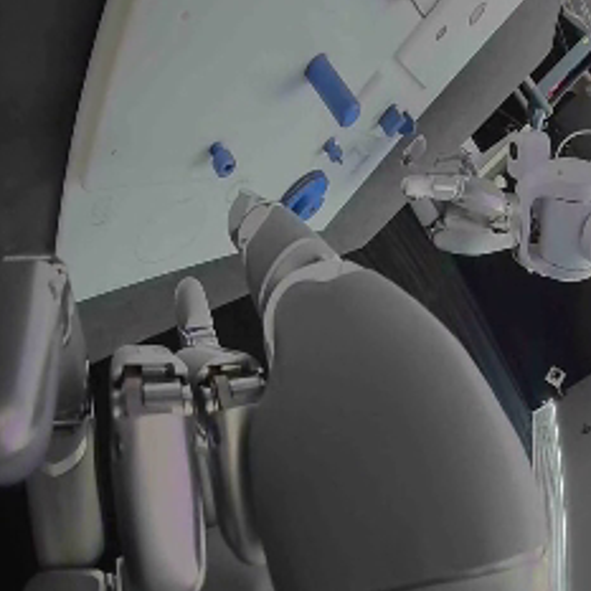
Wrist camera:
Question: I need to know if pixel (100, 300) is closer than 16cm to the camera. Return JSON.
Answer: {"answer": false}

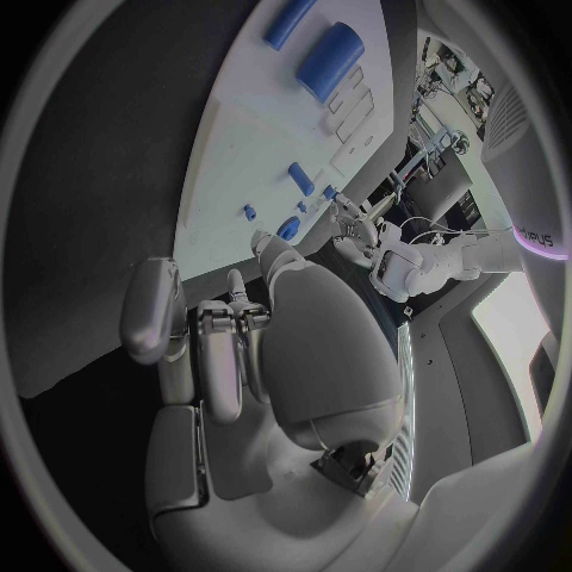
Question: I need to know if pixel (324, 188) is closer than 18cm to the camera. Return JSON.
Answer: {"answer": false}

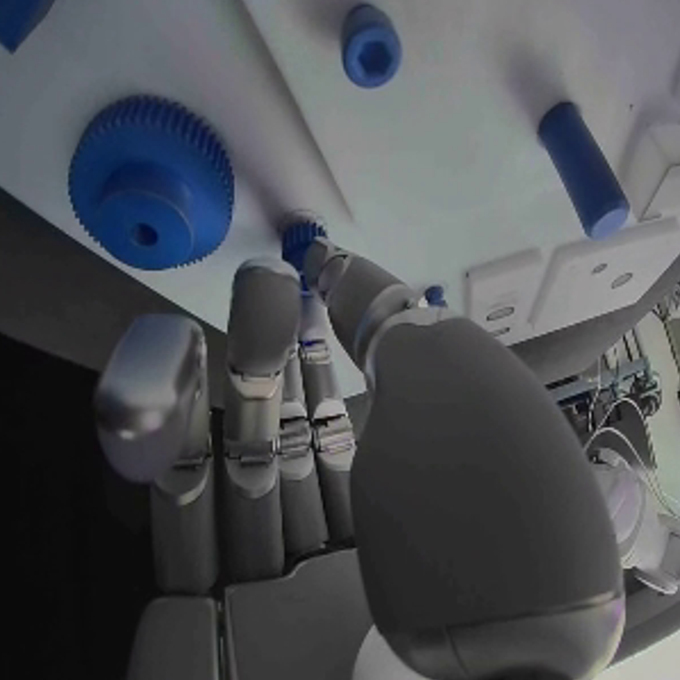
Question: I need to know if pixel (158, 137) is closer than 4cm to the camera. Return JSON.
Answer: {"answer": false}

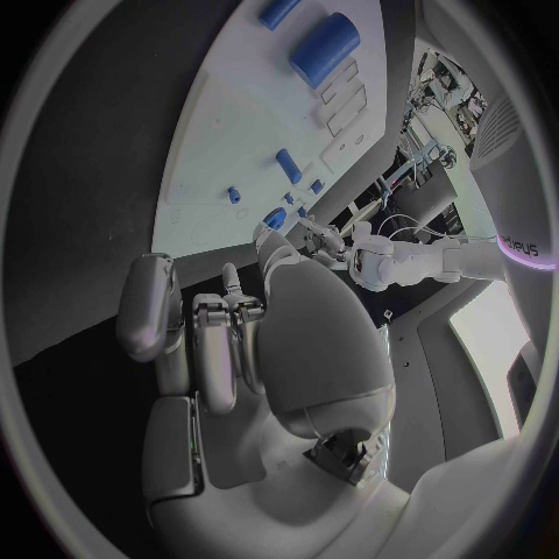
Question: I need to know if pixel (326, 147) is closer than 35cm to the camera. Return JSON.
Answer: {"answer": true}

